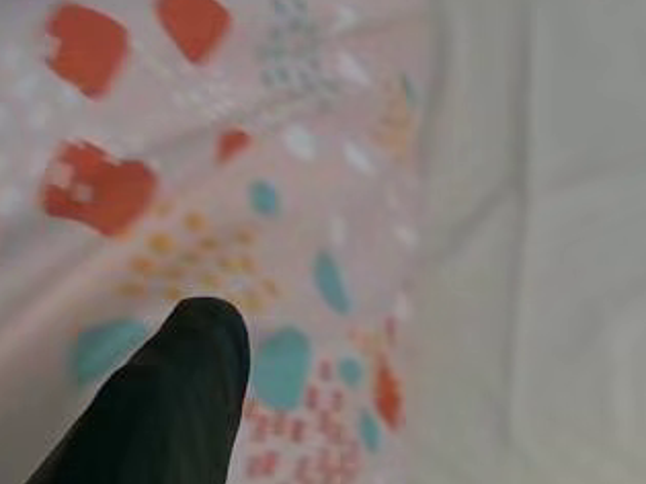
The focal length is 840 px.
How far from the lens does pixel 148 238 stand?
10.28 inches

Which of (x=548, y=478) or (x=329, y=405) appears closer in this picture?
(x=329, y=405)

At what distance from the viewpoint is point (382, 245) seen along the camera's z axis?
0.376m

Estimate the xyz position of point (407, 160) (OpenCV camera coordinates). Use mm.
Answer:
(43, -41, 420)

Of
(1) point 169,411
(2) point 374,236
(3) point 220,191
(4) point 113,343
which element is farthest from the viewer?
(2) point 374,236

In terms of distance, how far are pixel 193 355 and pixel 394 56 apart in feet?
1.118

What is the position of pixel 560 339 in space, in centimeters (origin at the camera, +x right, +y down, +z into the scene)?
(15.5, 6.3, 53.2)

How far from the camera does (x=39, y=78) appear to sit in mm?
244

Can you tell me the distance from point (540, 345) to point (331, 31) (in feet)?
0.854

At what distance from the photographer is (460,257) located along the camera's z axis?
21.35 inches

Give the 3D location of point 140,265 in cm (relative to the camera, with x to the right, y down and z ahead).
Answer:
(-5.4, 0.7, 25.7)

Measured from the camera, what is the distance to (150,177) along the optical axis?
0.877ft

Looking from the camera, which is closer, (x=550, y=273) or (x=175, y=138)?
(x=175, y=138)

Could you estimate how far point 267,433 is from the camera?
0.918 feet

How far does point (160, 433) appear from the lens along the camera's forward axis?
0.080m

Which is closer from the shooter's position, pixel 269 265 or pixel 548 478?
pixel 269 265

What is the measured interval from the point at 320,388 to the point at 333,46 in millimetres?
153

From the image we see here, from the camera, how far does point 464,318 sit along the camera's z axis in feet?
1.697

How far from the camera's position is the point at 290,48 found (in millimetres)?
340

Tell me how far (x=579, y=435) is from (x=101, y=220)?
355 millimetres

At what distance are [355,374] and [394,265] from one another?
77 millimetres

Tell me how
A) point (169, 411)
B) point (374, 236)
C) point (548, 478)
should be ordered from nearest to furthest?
1. point (169, 411)
2. point (374, 236)
3. point (548, 478)

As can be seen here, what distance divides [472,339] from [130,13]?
0.310 m
